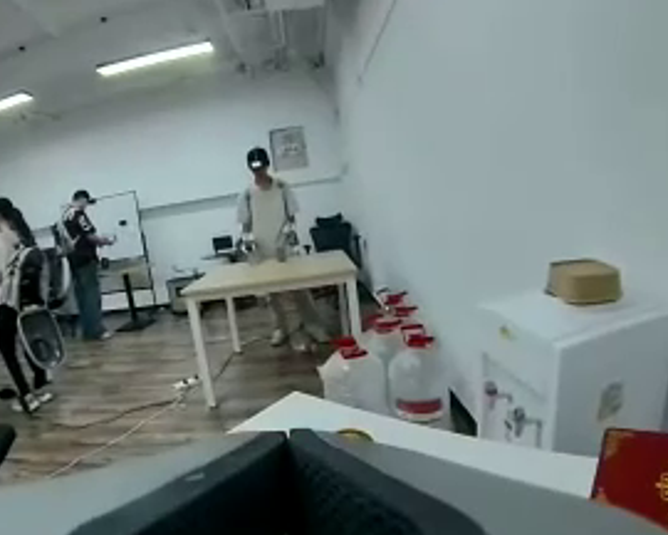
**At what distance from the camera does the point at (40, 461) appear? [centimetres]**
159.2 cm.

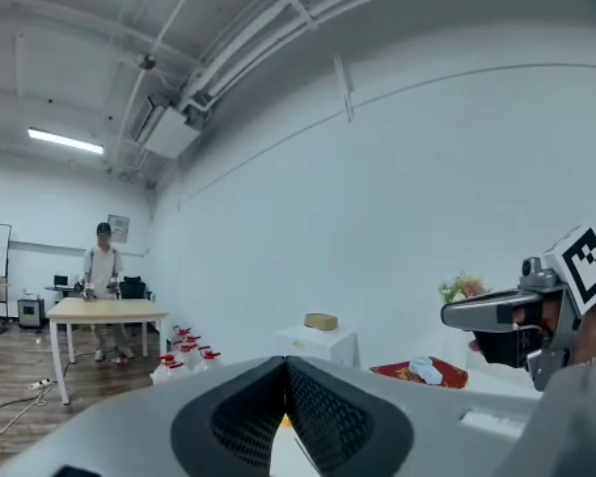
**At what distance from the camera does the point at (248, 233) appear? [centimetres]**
158.6 cm.

